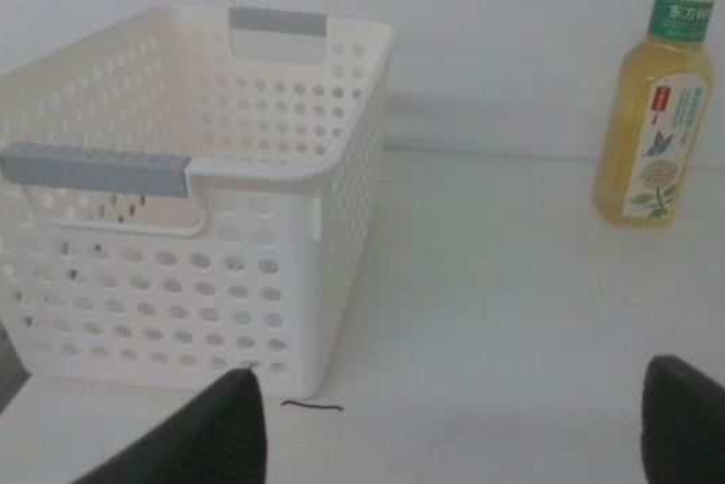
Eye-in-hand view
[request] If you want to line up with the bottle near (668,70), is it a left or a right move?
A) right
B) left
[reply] A
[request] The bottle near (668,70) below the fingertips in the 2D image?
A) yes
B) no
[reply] B
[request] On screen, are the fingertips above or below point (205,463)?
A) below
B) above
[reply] B
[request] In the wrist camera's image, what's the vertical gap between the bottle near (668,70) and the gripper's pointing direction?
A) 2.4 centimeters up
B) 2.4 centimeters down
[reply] A
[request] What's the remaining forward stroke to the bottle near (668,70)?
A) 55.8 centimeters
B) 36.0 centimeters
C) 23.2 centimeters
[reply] B
